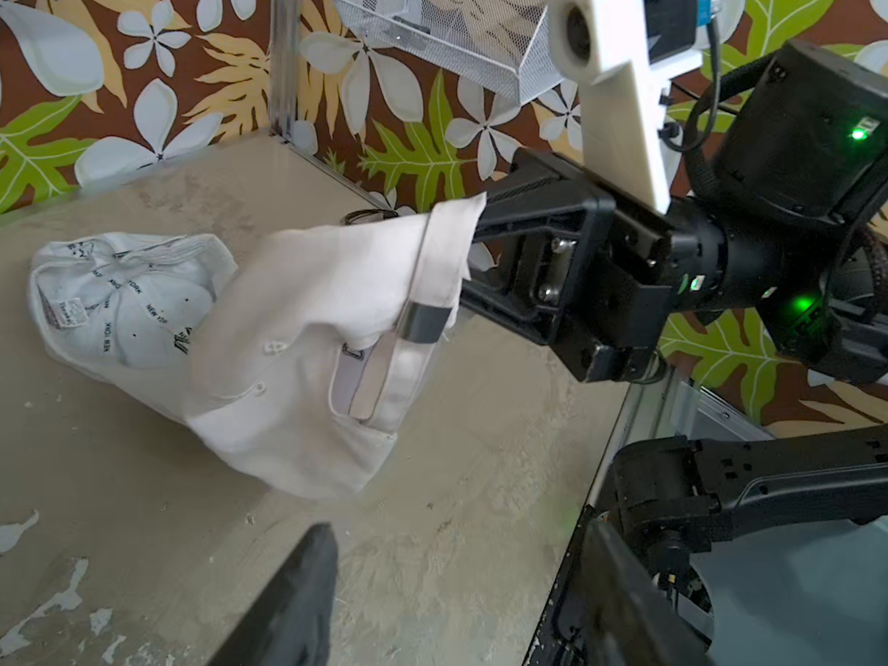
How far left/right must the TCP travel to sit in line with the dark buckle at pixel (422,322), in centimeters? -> left: 1.5 centimeters
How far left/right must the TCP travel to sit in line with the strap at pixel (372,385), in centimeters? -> left: 3.5 centimeters
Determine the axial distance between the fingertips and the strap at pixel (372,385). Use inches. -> approx. 3.5 inches
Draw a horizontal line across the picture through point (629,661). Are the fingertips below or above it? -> above
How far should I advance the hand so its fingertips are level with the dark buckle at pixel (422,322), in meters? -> approx. 0.092 meters
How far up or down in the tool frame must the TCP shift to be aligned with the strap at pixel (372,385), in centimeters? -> down: 3.5 centimeters
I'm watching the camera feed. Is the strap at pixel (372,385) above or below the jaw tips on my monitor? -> above
